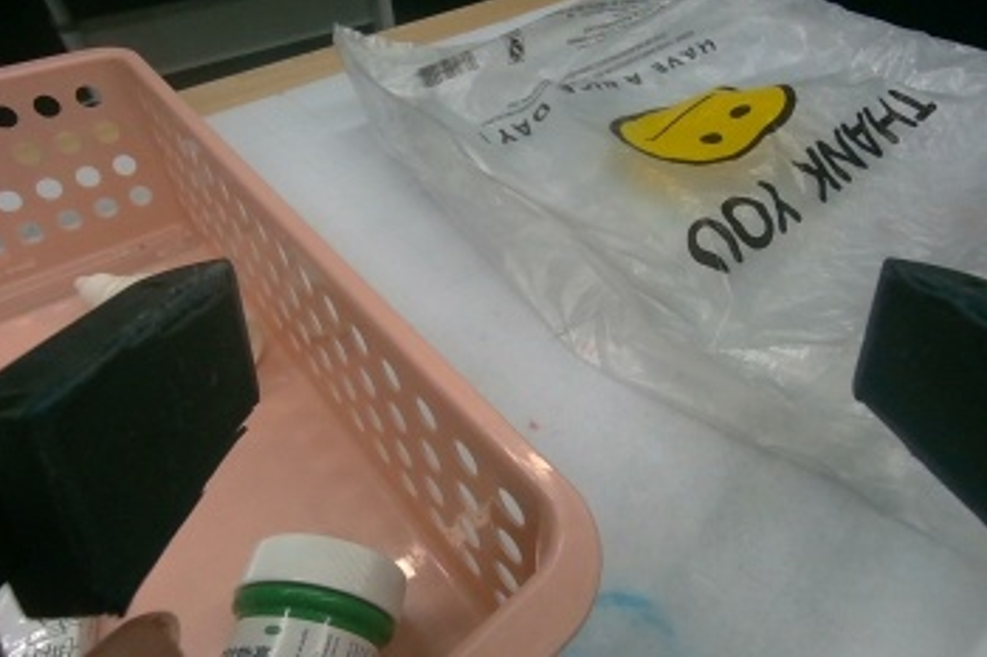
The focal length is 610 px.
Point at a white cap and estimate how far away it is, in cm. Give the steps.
Pixel: (311, 559)
Opposite edges: (256, 552), (404, 588)
Apparent size = √((404 − 256)² + (588 − 552)²) = 152 px
Real size ≈ 3.6 cm
Depth = focal length × real size ÷ apparent size = 610 × 3.6 ÷ 152 = 14.4 cm
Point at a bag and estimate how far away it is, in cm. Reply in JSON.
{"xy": [709, 142], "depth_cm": 32.4}
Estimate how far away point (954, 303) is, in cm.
6.5
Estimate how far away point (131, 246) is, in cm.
28.5
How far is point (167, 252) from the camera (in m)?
0.284
